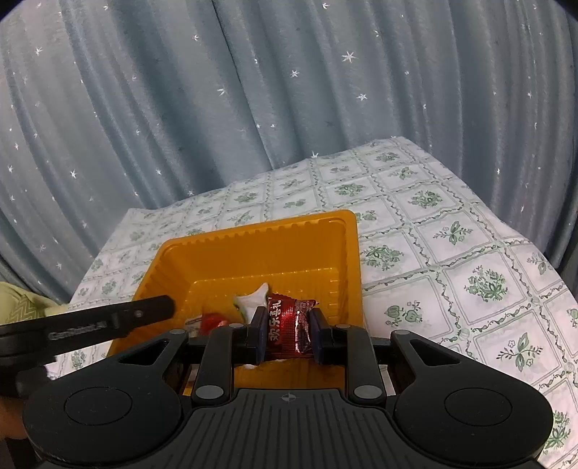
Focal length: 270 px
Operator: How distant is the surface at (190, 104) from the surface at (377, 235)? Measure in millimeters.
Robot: Around 500 mm, point to point.
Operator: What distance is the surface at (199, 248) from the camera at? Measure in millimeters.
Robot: Roughly 350 mm.
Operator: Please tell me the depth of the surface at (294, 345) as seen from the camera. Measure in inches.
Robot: I'd estimate 4.8 in.
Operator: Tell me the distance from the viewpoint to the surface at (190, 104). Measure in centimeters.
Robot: Estimated at 52.9 cm.
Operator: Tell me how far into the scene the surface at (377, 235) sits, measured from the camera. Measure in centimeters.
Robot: 34.8 cm from the camera.
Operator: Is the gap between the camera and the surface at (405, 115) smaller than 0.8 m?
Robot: yes
